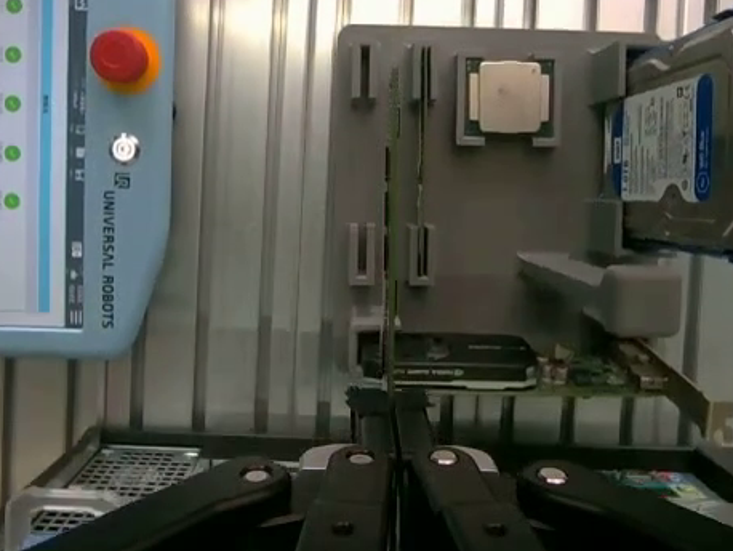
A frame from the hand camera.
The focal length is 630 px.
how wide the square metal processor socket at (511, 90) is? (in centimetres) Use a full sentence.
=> The square metal processor socket at (511, 90) has a width of 4.4 cm.
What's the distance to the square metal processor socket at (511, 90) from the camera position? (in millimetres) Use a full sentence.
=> From where the picture was taken, the square metal processor socket at (511, 90) is about 383 mm away.
